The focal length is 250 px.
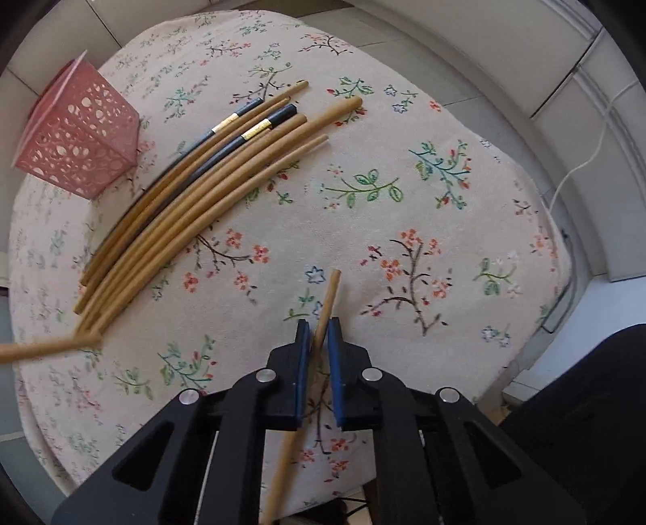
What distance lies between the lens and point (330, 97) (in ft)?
0.421

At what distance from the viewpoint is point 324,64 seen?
0.439 feet

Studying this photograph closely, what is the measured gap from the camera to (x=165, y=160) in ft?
0.410

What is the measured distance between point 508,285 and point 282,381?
125mm

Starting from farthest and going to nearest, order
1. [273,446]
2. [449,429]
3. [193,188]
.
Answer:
[193,188], [273,446], [449,429]

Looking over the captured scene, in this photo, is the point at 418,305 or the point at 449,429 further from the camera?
the point at 418,305

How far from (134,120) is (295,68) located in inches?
5.29

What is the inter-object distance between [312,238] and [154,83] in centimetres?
21.6

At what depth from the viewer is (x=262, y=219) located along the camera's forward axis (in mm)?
117

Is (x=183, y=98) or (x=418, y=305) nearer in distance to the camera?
(x=418, y=305)

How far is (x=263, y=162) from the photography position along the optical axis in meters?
0.121

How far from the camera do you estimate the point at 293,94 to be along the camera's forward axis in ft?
0.423

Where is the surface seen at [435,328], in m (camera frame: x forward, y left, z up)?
(0.107, -0.055, -0.029)

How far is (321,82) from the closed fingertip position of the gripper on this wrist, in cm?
15.8

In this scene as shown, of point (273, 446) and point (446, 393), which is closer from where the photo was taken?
point (446, 393)

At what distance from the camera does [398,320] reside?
108mm

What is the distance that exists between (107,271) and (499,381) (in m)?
0.243

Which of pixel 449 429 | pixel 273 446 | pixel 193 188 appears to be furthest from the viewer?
pixel 193 188

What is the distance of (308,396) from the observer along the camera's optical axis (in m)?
0.103

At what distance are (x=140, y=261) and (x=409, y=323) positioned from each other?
5.71 inches

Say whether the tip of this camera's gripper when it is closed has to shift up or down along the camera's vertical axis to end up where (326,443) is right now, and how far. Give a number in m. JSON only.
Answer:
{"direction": "down", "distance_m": 0.049}

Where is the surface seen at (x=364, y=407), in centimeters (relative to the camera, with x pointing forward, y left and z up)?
(6.6, -1.4, -4.3)

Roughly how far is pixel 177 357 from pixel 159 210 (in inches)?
3.23

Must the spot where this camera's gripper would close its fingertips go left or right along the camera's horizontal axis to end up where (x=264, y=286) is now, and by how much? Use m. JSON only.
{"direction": "left", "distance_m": 0.026}

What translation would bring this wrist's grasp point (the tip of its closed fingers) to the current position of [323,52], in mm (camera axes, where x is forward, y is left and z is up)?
(7, -2, 199)

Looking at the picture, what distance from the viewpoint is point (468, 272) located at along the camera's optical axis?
11.0 cm

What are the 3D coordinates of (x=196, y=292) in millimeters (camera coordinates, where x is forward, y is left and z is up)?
(112, 60, -12)
